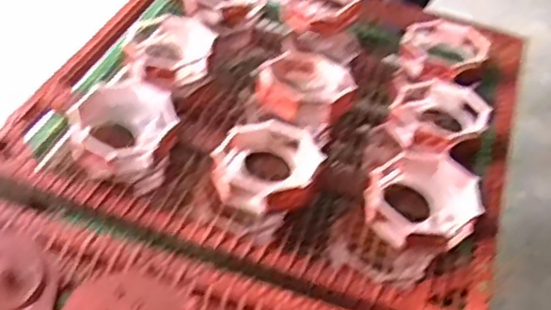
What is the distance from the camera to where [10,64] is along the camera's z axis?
212.3cm

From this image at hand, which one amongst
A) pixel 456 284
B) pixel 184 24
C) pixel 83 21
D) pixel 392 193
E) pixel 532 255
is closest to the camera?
pixel 456 284

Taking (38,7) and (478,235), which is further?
(38,7)

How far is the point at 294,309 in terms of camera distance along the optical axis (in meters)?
0.584

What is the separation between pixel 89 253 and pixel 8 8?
1.970 m

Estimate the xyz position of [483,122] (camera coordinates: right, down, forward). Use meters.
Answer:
(0.267, -0.041, 0.853)

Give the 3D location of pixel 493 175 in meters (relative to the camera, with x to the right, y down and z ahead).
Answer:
(0.275, 0.026, 0.839)

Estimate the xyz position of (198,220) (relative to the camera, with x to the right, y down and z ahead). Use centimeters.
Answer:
(-9.1, 7.7, 77.5)

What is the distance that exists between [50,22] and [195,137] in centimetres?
166.1

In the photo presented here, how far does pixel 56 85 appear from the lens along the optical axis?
0.882 meters

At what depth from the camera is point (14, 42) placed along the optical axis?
7.206ft

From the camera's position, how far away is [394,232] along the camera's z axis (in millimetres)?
724

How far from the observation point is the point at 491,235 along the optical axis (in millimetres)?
763

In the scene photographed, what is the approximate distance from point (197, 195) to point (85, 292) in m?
0.259

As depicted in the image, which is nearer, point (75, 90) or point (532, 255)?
point (75, 90)

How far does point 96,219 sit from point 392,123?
40.3 cm

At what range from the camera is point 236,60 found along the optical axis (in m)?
1.087

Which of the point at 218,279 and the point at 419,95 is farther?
the point at 419,95

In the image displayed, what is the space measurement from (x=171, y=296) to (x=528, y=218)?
1604 mm

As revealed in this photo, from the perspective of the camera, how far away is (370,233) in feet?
2.425

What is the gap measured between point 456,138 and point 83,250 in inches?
18.60

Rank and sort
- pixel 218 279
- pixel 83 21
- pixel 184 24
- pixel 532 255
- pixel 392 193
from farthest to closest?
1. pixel 83 21
2. pixel 532 255
3. pixel 184 24
4. pixel 392 193
5. pixel 218 279

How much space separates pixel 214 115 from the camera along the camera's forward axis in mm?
860
